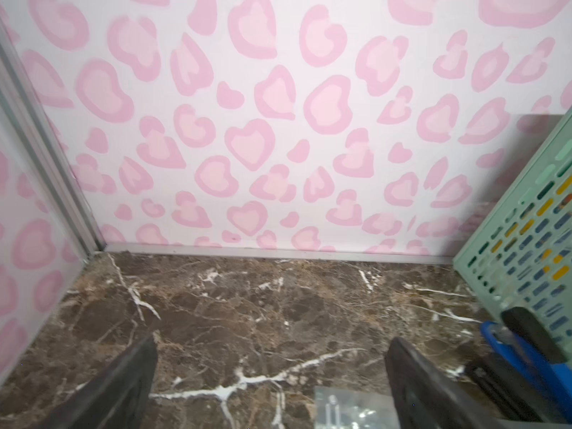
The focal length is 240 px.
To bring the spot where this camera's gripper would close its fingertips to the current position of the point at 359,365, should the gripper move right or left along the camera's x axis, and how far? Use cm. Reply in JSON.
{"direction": "right", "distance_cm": 10.1}

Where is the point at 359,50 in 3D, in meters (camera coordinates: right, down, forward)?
(0.086, -0.184, 0.292)

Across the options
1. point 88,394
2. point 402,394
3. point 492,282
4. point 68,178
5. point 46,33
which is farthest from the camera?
point 492,282

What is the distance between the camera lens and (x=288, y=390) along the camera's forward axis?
292mm

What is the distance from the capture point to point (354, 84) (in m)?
0.314

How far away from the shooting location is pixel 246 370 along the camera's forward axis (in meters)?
0.302

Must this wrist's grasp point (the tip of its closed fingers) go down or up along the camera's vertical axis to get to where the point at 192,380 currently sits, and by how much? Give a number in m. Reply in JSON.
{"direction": "down", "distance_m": 0.139}

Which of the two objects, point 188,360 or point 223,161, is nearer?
point 188,360

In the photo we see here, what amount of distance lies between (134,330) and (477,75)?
549 millimetres

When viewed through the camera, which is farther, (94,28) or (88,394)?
(94,28)

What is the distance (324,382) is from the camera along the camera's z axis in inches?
11.99

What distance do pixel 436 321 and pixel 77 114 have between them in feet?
1.961

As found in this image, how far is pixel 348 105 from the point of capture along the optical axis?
1.083 ft

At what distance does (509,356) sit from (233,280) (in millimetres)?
385

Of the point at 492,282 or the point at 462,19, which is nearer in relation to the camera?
the point at 462,19

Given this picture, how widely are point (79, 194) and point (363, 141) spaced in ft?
1.516

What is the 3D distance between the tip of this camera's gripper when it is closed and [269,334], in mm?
267

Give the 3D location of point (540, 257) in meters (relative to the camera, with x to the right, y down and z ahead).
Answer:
(0.345, 0.055, 0.348)

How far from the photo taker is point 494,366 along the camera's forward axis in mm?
304

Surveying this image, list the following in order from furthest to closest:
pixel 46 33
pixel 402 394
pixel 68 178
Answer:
pixel 68 178, pixel 46 33, pixel 402 394

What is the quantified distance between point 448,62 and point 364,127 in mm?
114

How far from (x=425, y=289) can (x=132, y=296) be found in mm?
484

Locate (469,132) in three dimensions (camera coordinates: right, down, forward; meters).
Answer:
(0.262, -0.111, 0.361)

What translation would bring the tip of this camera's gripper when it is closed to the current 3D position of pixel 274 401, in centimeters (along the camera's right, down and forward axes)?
(-0.9, 15.6, 18.7)

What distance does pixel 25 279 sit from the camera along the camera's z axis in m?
0.331

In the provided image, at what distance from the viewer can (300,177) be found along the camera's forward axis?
1.283ft

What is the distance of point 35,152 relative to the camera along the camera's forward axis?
0.308 metres
